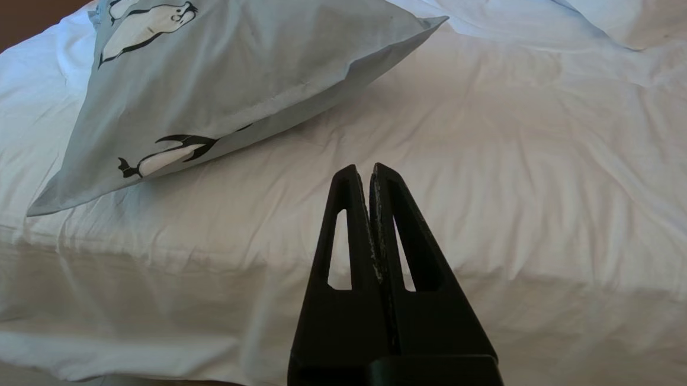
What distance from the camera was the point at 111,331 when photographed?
1.688 ft

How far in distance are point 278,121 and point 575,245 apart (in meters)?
0.301

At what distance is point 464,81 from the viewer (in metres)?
0.534

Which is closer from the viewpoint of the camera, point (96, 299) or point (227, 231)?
point (227, 231)

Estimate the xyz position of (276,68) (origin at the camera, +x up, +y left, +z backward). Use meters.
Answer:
(0.116, 0.063, -0.356)

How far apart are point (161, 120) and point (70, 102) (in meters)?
0.299

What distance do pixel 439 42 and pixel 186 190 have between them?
0.465 meters

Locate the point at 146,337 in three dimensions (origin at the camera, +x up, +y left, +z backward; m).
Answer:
(-0.191, 0.260, -0.503)

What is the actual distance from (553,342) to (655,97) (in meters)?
0.345

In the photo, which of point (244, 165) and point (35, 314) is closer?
point (244, 165)

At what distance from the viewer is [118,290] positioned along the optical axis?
1.460ft

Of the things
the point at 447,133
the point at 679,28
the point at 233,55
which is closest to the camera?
the point at 233,55

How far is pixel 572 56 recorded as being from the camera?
58.4 cm

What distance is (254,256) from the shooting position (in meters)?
0.371

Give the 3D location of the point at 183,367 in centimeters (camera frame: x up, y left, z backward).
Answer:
(-22.6, 20.7, -49.5)

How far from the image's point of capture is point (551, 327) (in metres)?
0.360

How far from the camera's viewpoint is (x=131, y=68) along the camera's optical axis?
34.2 centimetres

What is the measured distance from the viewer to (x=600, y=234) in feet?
1.145

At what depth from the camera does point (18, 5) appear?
4.829 feet

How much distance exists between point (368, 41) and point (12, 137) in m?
0.461

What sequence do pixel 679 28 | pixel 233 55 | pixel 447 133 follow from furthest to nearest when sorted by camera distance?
pixel 679 28 > pixel 447 133 > pixel 233 55

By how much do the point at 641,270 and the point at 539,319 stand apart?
0.309ft

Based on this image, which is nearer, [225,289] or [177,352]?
[225,289]
